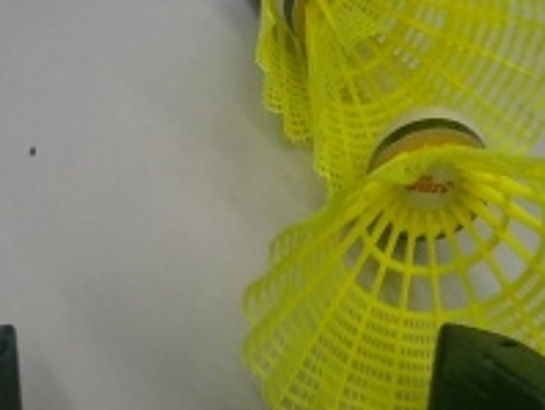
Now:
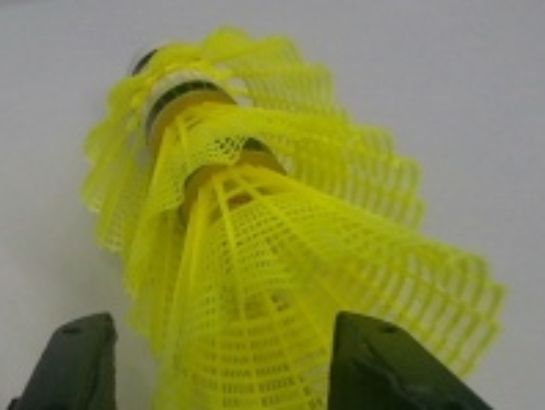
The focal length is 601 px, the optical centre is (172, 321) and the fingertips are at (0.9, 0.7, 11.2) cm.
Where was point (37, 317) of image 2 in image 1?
[180, 174]
